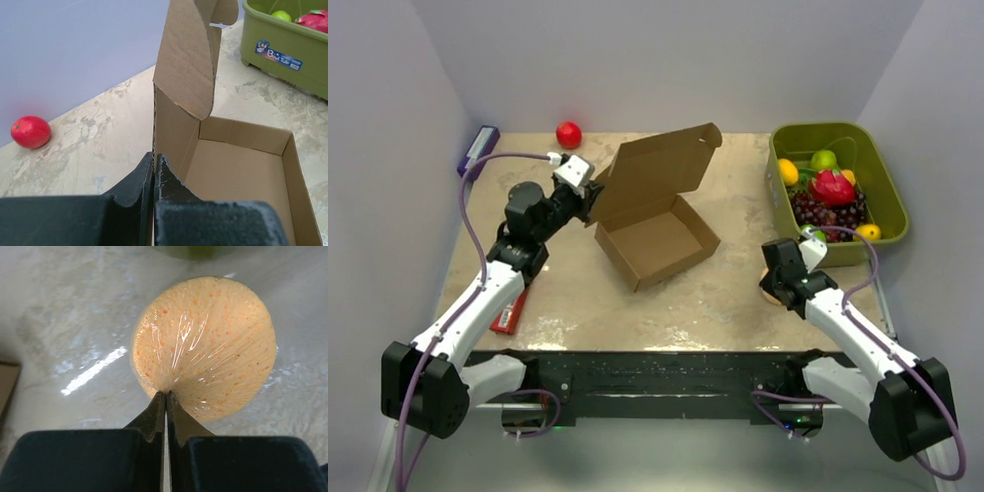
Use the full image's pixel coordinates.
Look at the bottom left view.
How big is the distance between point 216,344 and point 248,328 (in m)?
0.03

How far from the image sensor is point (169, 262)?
17.7cm

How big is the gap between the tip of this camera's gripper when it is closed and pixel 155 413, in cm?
4.9

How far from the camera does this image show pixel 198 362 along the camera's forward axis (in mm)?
143

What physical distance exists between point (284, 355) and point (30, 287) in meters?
0.25

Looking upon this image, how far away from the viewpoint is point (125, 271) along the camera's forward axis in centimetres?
18.4

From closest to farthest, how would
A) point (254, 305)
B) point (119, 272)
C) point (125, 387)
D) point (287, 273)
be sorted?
point (254, 305), point (287, 273), point (119, 272), point (125, 387)

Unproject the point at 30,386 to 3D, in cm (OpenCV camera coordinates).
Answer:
(-15.5, 1.6, 22.6)

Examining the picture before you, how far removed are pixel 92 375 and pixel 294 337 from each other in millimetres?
196

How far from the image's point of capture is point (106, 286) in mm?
189

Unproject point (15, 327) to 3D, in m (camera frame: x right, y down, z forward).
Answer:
(-0.164, -0.048, 0.214)

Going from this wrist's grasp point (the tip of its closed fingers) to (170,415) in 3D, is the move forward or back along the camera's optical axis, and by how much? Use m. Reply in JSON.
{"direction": "back", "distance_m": 0.050}

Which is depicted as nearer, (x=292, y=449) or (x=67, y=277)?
(x=292, y=449)

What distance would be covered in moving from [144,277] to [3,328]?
0.17 metres

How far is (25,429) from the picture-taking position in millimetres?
240

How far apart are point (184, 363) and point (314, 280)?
0.424ft

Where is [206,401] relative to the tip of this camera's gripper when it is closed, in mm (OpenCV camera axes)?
(30, 4, 1)

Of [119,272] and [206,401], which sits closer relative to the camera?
[206,401]

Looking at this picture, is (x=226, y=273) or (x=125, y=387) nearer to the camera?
(x=226, y=273)

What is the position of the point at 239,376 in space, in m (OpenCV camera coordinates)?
(0.052, 0.003, 0.147)

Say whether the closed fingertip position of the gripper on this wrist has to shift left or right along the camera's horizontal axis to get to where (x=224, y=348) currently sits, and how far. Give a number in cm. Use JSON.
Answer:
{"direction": "right", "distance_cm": 4.1}

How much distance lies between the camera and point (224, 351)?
0.14 metres

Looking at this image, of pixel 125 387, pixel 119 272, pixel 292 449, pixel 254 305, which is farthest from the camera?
pixel 125 387

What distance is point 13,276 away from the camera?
0.664 ft

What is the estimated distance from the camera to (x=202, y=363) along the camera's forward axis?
144 mm

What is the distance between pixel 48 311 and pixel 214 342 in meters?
0.17

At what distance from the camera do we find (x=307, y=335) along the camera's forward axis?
171 millimetres
